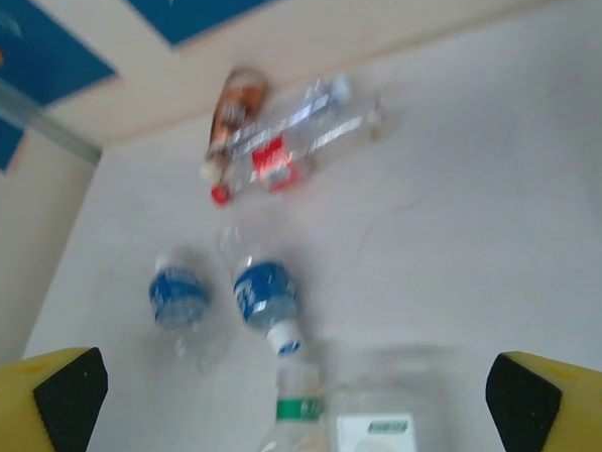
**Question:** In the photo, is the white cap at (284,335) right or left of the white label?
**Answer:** left

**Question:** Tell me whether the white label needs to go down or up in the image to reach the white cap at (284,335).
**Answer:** up

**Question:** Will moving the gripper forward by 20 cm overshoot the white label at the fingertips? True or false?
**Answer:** True.

